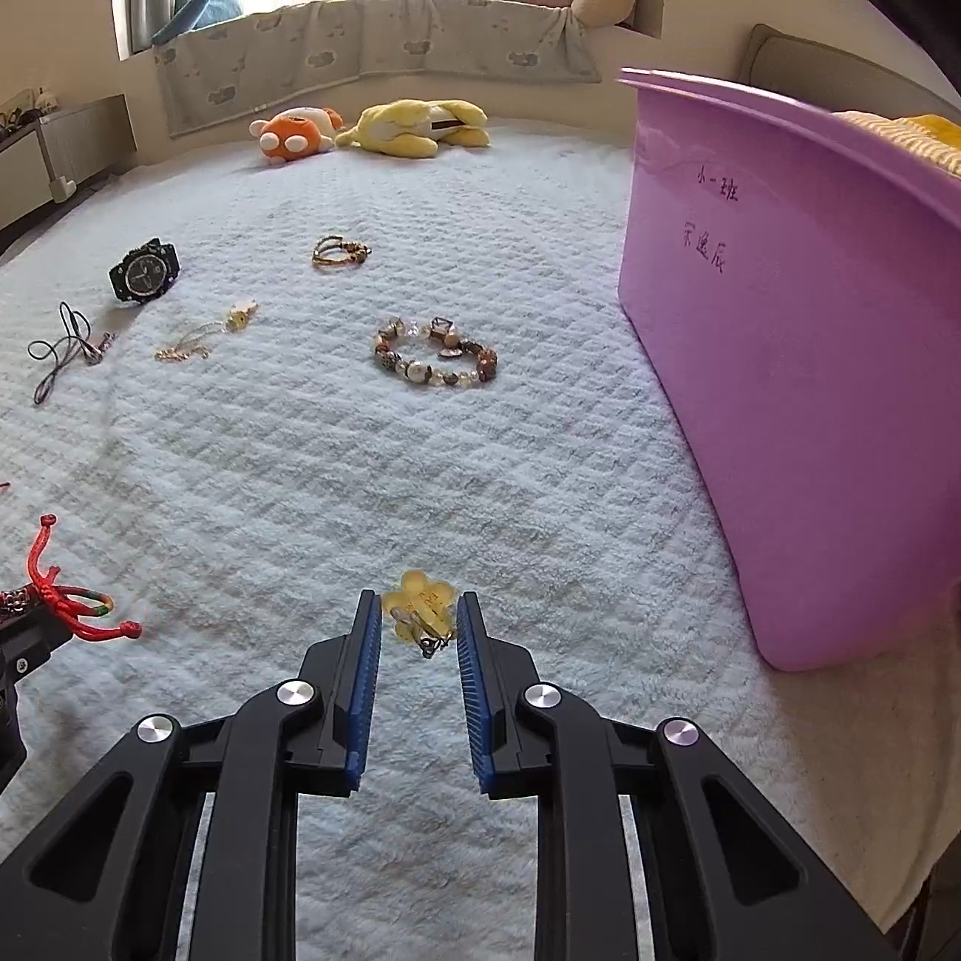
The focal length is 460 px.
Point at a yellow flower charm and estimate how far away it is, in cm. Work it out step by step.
Location: (420, 604)
Edges: (401, 640), (440, 581)
Size in pixels = sqrt((440 - 401)^2 + (640 - 581)^2) = 71 px
Real size: about 2.0 cm
Depth = focal length * real size / size in pixels = 460 * 2.0 / 71 = 13.0 cm
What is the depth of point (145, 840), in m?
0.04
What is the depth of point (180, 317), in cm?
28.8
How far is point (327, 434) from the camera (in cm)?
21.4
